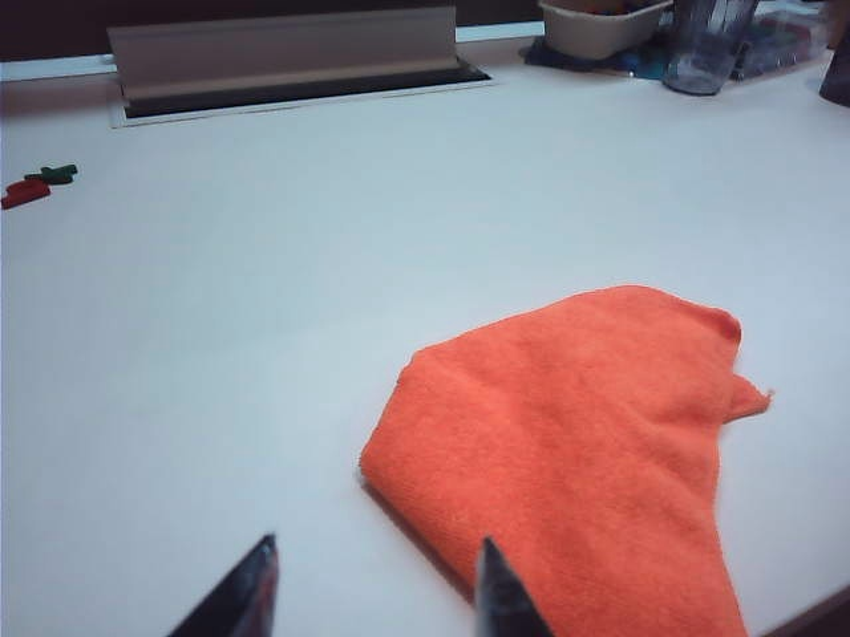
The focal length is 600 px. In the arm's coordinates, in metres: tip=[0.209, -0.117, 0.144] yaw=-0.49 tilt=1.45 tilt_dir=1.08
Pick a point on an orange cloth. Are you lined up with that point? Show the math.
Orange cloth: at (553, 431)
Going straight down, the gripper lands: below the picture
Offset right in the picture ≈ 0.059 m
Offset up in the picture ≈ 0.128 m
Picture right, in the arm's axes = (cos(yaw), sin(yaw)) = (cos(-0.49), sin(-0.49)) = (0.882, -0.471)
Picture up, in the arm's axes = (-sin(yaw), cos(yaw)) = (0.471, 0.882)
Move = offset right · picture right + offset up · picture up = 0.059 · (0.882, -0.471) + 0.128 · (0.471, 0.882) = (0.112, 0.085) m
Target = tip + move = (0.209, -0.117) + (0.112, 0.085) = (0.321, -0.032) m
Length of the move = √(0.112² + 0.085²) = 0.141 m
Lined up (within 0.02 m)? 0.141 ≥ 0.02, so no
